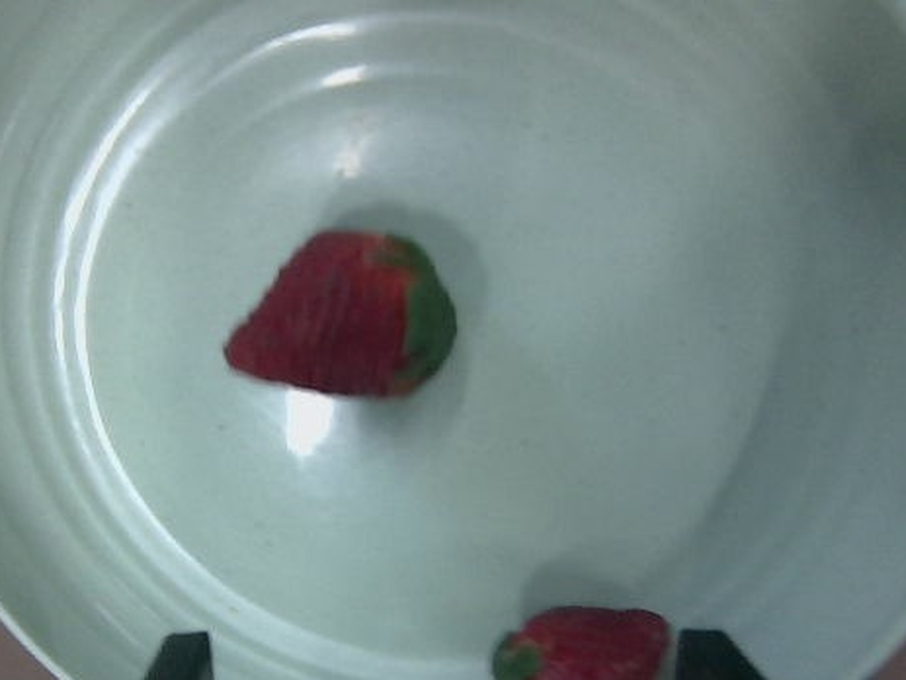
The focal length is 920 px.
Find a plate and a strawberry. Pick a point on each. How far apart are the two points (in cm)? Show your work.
Plate: at (696, 204), depth: about 15.1 cm
Strawberry: at (356, 315), depth: about 15.5 cm
Difference across the image: about 5.9 cm
Depth difference = 15.5 - 15.1 = 0.4 cm
Total distance = sqrt(difference across the image^2 + depth difference^2) = sqrt(5.9^2 + 0.4^2) = 5.9 cm
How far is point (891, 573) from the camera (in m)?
0.162
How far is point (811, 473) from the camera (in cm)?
16.7
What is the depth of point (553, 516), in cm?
18.6
